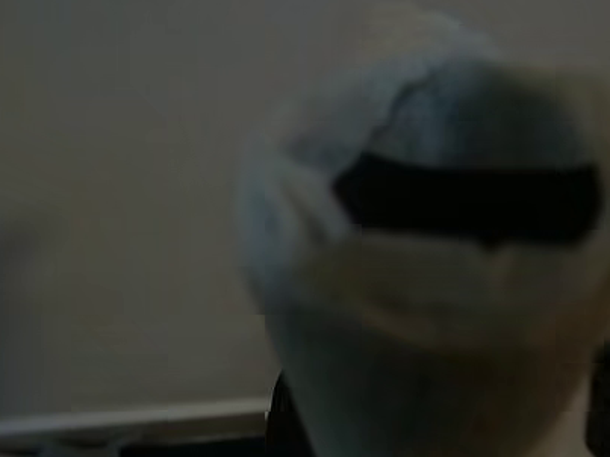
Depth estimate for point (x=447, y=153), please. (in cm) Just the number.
10.2
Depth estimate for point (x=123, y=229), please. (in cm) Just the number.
40.7
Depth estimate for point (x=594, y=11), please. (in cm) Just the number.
30.5
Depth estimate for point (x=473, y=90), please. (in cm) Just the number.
10.3
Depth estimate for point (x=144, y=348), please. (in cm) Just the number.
54.5
